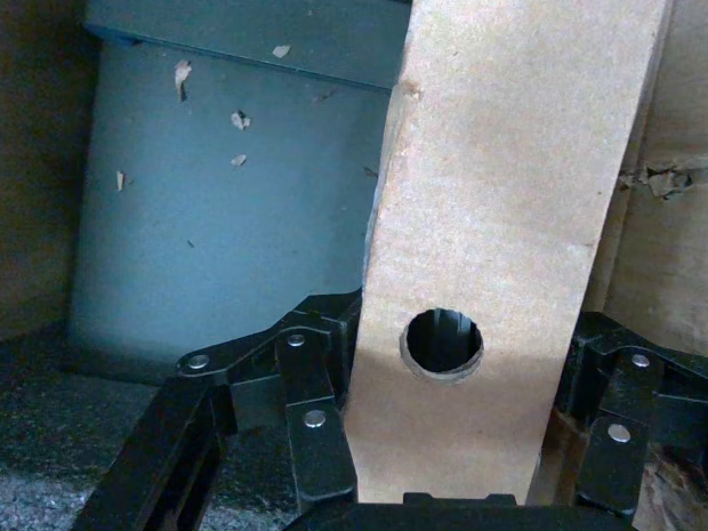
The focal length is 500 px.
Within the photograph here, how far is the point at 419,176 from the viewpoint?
0.114 metres

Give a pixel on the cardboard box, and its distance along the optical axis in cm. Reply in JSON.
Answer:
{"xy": [512, 216], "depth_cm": 11.3}

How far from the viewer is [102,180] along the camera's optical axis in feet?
0.891

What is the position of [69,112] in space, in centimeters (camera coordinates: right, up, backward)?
(-15.6, 8.4, -29.0)

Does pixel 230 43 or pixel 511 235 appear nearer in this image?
pixel 511 235

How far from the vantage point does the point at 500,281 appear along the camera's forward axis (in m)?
0.116

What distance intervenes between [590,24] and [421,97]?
0.130 feet

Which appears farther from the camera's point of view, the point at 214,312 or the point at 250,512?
the point at 214,312

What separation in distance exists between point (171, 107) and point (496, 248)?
20.7cm

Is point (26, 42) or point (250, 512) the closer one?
point (250, 512)

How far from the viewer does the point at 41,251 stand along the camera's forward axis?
0.983ft

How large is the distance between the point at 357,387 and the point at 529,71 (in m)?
0.085

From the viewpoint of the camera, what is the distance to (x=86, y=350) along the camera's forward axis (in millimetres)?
284

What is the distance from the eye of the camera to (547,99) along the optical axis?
107 mm

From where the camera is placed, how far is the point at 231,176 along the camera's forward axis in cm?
26.4

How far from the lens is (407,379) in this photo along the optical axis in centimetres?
12.3

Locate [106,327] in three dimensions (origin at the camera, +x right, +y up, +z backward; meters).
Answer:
(-0.132, -0.033, -0.282)

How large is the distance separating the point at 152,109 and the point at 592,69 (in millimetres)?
223
